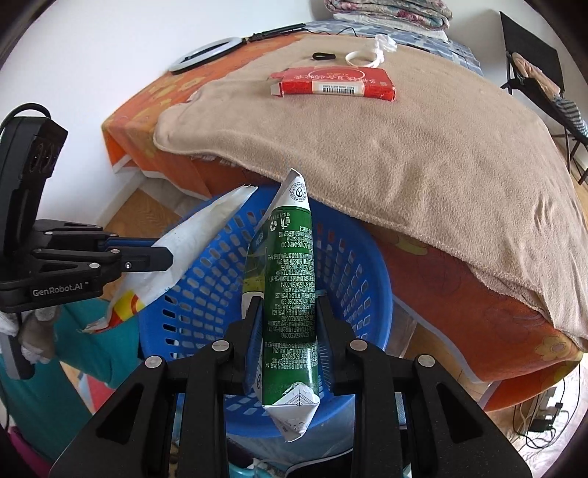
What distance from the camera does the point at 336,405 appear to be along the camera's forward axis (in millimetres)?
132

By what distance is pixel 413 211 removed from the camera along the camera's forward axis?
0.141 metres

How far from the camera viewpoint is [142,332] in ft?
0.588

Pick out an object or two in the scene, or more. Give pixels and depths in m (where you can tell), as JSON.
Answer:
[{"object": "ring light", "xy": [206, 55]}, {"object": "white band", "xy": [364, 59]}, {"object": "wrapper", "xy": [199, 228], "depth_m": 0.168}, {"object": "beige blanket", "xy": [404, 147], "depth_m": 0.170}, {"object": "black chair", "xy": [531, 42]}, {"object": "crushed green-and-white milk carton", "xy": [290, 279], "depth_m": 0.110}]

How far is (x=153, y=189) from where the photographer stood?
26.51 inches

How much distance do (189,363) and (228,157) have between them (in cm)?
17.3

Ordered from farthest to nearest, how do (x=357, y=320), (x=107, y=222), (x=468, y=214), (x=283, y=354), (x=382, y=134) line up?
1. (x=107, y=222)
2. (x=357, y=320)
3. (x=382, y=134)
4. (x=468, y=214)
5. (x=283, y=354)

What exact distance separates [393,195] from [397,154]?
0.048 meters

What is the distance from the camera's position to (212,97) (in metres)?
0.265

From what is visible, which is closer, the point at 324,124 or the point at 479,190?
the point at 479,190

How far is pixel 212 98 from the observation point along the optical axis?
0.861ft

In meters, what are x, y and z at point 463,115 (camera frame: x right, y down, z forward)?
(0.220, -0.163, 0.188)

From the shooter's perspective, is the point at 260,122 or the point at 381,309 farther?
the point at 260,122

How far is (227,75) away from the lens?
0.306m

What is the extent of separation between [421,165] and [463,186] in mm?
42

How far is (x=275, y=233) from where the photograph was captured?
0.121 meters

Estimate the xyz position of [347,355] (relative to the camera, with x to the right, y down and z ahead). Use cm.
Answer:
(2.1, 4.1, 7.4)

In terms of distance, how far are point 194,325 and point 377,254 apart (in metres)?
0.245
